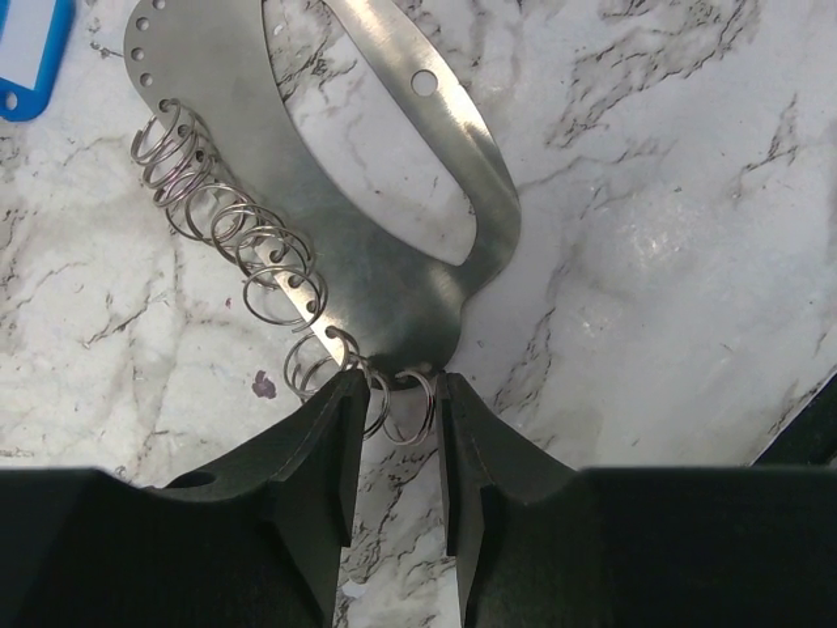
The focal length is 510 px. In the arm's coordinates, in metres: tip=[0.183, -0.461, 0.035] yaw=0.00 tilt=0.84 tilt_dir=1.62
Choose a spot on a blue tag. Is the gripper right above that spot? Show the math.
Blue tag: pixel (33, 25)
Where the gripper would land: (405, 375)
Error right in the picture ≈ -0.118 m
Error up in the picture ≈ 0.113 m
Picture right, in the arm's axes = (cos(yaw), sin(yaw)) = (cos(0.00), sin(0.00)) = (1.000, 0.000)
Picture up, in the arm's axes = (-sin(yaw), cos(yaw)) = (0.000, 1.000)
Move = error right · picture right + error up · picture up = -0.118 · (1.000, 0.000) + 0.113 · (0.000, 1.000) = (-0.118, 0.113) m
New position = tip + move = (0.183, -0.461) + (-0.118, 0.113) = (0.065, -0.348) m
Length of the move = √((-0.118)² + 0.113²) = 0.163 m
Lined up (within 0.02 m)? 0.163 ≥ 0.02, so no
